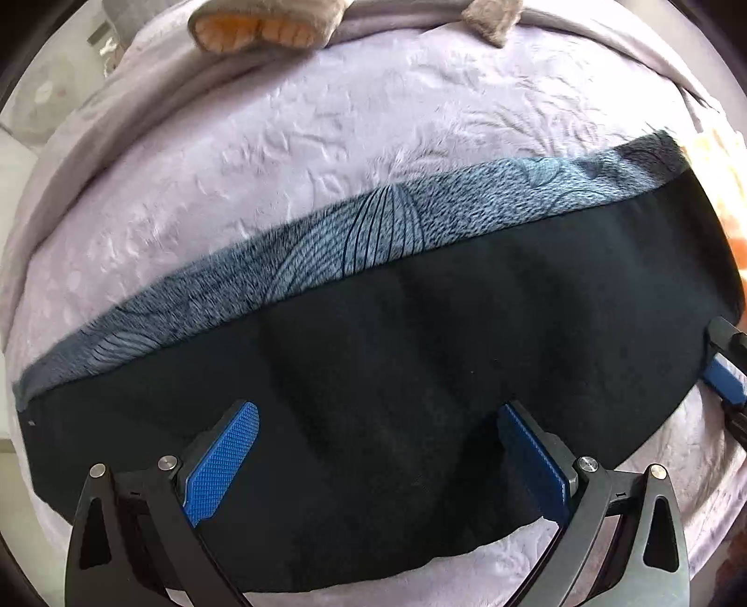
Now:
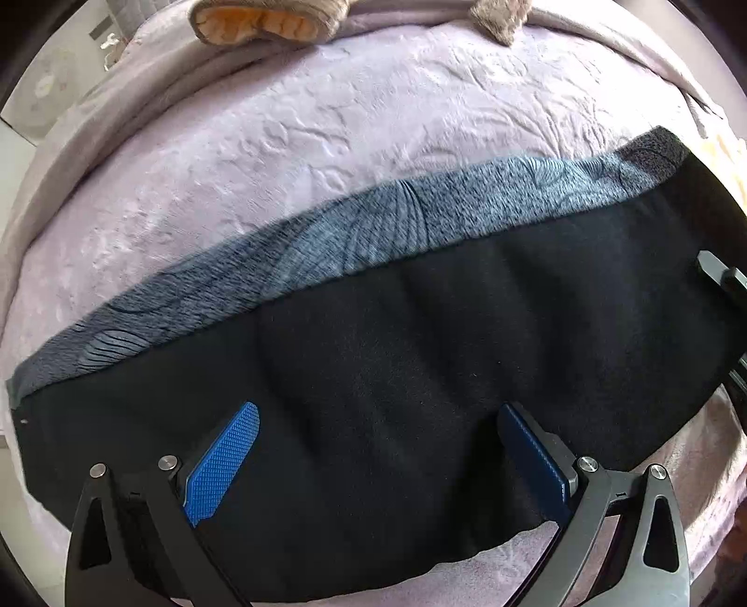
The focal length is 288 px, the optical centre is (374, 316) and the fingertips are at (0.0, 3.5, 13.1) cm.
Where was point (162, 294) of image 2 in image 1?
[171, 297]
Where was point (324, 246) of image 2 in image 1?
[325, 249]
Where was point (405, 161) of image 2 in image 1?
[400, 165]
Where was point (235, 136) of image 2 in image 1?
[237, 143]
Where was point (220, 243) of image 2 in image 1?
[225, 247]
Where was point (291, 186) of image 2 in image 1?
[292, 191]
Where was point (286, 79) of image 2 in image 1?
[285, 86]
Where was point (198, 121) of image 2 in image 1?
[200, 128]
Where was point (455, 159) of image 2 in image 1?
[448, 162]
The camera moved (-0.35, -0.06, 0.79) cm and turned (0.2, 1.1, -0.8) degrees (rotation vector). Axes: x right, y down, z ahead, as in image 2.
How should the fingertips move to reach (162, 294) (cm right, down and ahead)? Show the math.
Same point in image 1: (171, 297)
Lens distortion: too large to triangulate
Depth by eye ≈ 14.8 cm
Right of the camera ≈ -13.6 cm
Down from the camera ≈ -1.4 cm
From the fingertips = (right, down, depth) - fingertips = (-13.6, -1.4, 14.8) - (0.0, 3.5, 13.1) = (-13.6, -4.9, 1.7) cm
Is that point where the fingertips would close? no
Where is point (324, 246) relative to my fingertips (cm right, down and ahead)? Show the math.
Same point in image 1: (325, 249)
Lens distortion: small
Without the rotation = (325, 249) rotated by (-0.2, -1.1, 0.8) degrees = (320, 249)
Shift in x = 320 - 324 = -4 px, too small to triangulate
Depth by eye ≈ 14.4 cm
Right of the camera = (x - centre x) · depth / focal length = (324 - 374) · 14.4 / 288 = -2.5 cm
Down from the camera = (y - centre y) · depth / focal length = (246 - 316) · 14.4 / 288 = -3.5 cm
From the fingertips = (right, down, depth) - fingertips = (-2.5, -3.5, 14.4) - (0.0, 3.5, 13.1) = (-2.5, -7.0, 1.3) cm
Is that point where the fingertips would close? no
